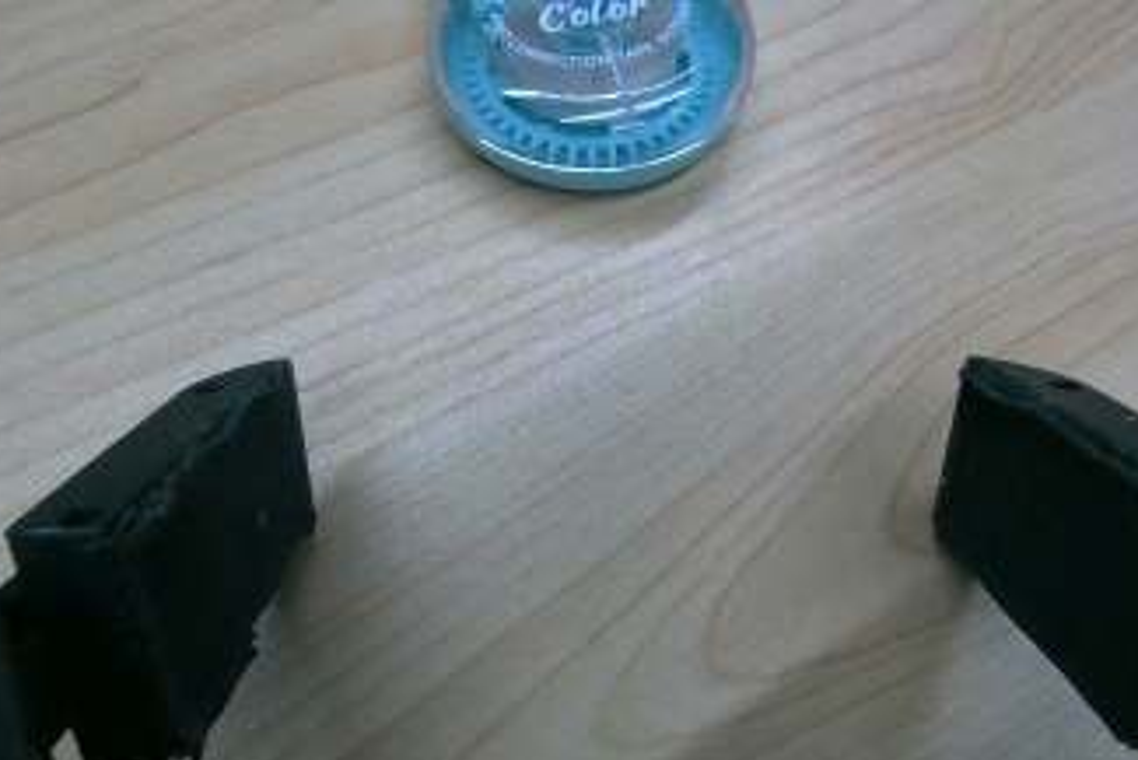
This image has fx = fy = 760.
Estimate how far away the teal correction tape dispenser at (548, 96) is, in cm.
12.2
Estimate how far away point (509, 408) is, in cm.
10.8
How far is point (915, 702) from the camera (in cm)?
9.3
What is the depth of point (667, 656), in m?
0.095
